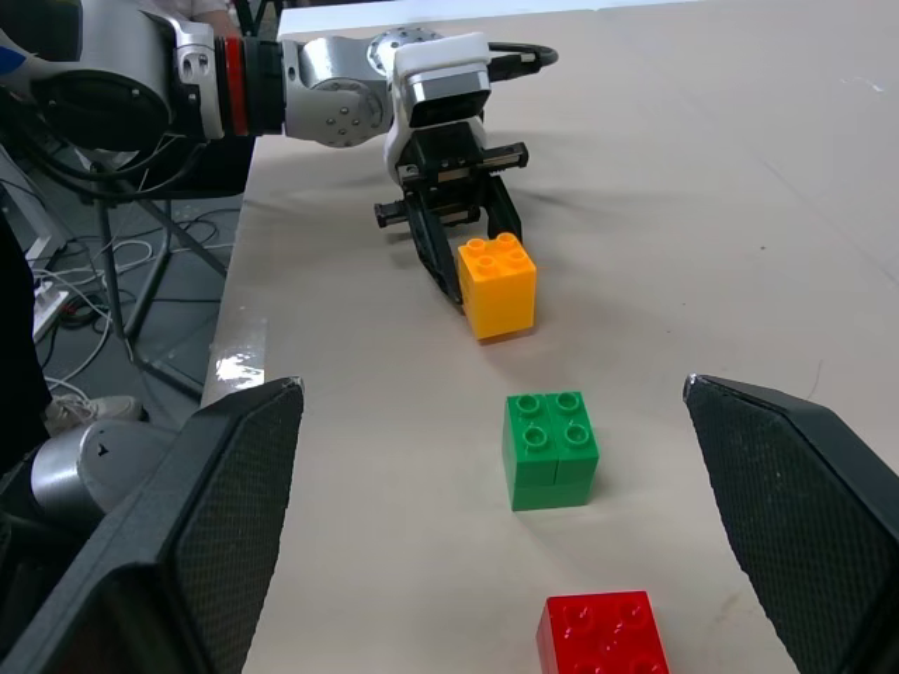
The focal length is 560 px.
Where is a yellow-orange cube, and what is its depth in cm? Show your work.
Position in the image: (497, 274)
Edges: (490, 240), (508, 332)
Apparent size = √((508 - 490)² + (332 - 240)²) = 94 px
Actual size ≈ 4.9 cm
Depth = focal length × actual size / apparent size = 560 × 4.9 / 94 = 29.2 cm
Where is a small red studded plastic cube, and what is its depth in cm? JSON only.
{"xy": [587, 632], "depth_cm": 16.7}
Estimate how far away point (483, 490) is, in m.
0.239
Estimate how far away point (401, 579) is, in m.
0.215
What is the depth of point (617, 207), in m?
0.379
